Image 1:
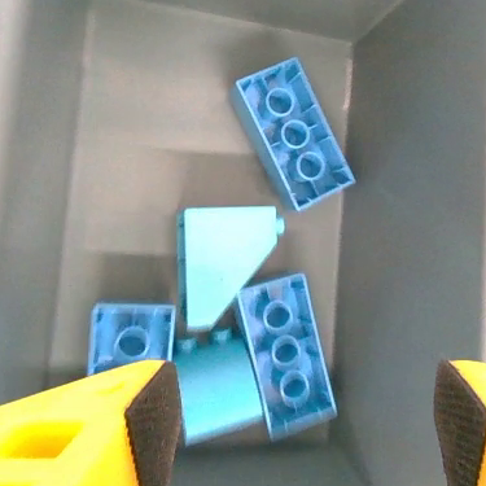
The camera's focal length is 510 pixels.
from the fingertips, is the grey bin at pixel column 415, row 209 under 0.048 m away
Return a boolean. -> False
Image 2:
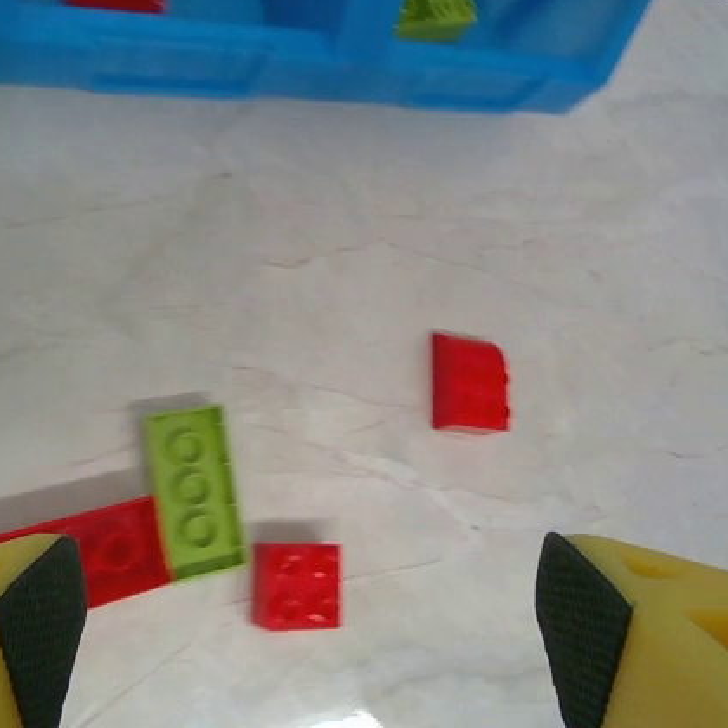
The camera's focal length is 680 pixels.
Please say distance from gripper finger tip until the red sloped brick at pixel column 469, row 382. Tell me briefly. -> About 0.239 m straight-line.
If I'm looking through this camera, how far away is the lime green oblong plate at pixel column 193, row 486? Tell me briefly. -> Close to 0.265 m.
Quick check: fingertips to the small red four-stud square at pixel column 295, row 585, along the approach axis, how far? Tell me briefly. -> 0.122 m ahead.
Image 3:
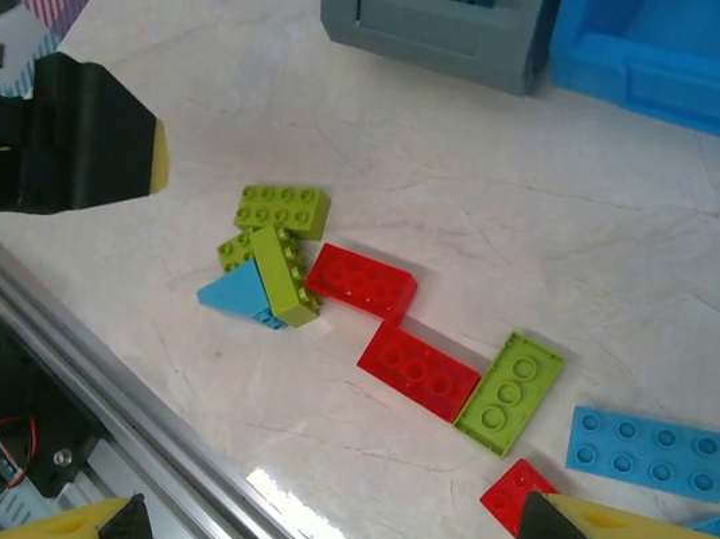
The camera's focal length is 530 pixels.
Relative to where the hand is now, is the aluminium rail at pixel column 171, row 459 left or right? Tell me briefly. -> My answer: left.
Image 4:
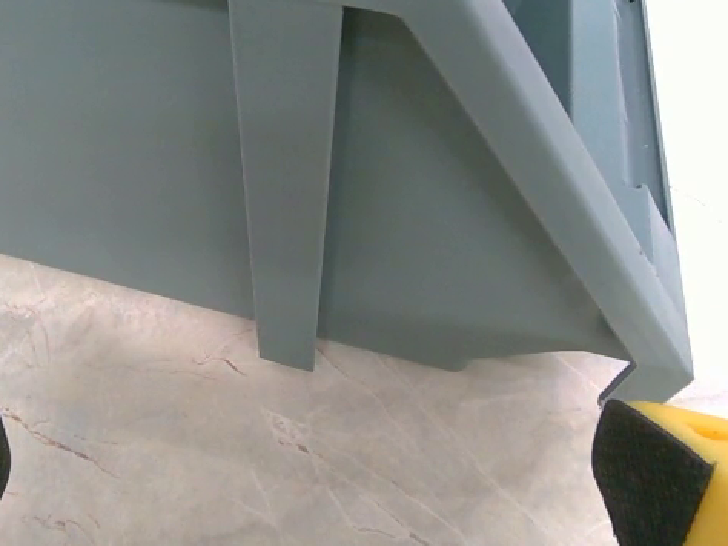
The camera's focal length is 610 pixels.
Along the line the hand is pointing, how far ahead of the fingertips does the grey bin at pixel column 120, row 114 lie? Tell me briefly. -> About 0.034 m, forward only.
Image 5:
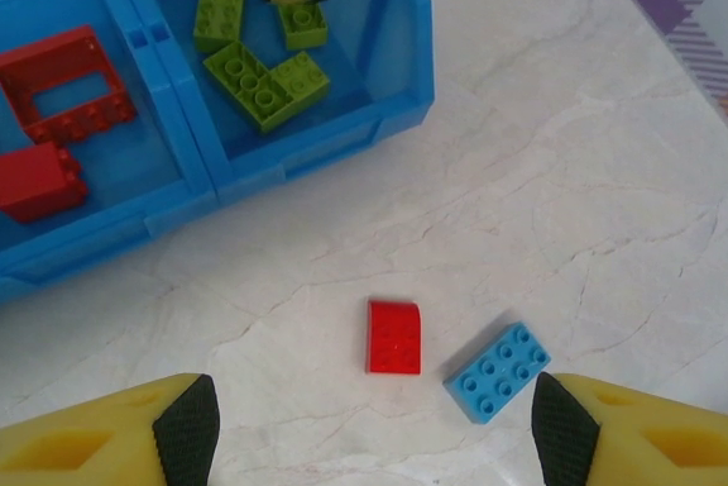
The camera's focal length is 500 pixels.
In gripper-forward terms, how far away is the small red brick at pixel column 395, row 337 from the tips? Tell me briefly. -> Around 0.177 m to go.
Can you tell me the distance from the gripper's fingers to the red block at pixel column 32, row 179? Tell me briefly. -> 0.281 m, roughly.
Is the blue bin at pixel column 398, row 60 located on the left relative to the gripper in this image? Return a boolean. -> False
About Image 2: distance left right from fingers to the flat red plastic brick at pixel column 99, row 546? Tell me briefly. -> 0.072 m left, more or less.
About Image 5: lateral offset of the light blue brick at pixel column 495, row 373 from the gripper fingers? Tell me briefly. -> 0.077 m right, more or less.
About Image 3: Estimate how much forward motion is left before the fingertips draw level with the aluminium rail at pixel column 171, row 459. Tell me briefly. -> 0.227 m or so.
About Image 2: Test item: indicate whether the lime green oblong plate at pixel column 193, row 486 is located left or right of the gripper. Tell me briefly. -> Left, judging by the image.
